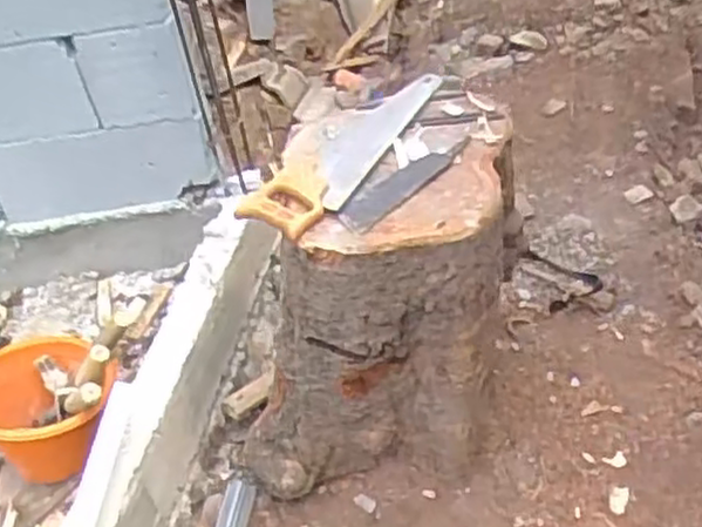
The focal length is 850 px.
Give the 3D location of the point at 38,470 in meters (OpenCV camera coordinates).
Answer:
(-0.530, 0.350, 1.442)

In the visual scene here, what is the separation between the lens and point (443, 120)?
137.2cm

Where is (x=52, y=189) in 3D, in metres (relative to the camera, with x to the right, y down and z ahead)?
(-0.628, -0.155, 1.789)

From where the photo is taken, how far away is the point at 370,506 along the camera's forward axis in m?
1.509

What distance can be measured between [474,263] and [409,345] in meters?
0.169

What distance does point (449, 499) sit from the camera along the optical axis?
4.912 feet

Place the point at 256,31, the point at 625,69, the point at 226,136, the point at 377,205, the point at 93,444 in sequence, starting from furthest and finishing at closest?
the point at 256,31 > the point at 625,69 > the point at 226,136 > the point at 93,444 > the point at 377,205

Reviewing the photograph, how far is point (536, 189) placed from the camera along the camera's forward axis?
2105mm

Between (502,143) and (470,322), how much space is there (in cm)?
28.5

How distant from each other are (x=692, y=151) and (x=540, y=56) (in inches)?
20.83

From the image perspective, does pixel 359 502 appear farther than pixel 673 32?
No

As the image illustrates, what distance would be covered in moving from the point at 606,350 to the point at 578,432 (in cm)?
22.6

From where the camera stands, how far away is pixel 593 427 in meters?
1.587

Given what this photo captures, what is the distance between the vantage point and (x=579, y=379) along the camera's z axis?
1.677 metres

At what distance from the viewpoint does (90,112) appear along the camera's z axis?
5.444 ft

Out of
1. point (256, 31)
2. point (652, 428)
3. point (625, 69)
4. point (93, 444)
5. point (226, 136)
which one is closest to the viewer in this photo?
point (93, 444)

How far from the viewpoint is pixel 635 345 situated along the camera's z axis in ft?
5.642

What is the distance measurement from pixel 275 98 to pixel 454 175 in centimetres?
151.7

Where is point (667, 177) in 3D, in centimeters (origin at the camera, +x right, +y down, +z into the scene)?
(81.7, -22.1, 217.0)

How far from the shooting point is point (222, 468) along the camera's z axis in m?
1.568

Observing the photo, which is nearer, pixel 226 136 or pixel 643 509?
pixel 643 509

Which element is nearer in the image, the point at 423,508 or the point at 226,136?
the point at 423,508

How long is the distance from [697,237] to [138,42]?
1355mm
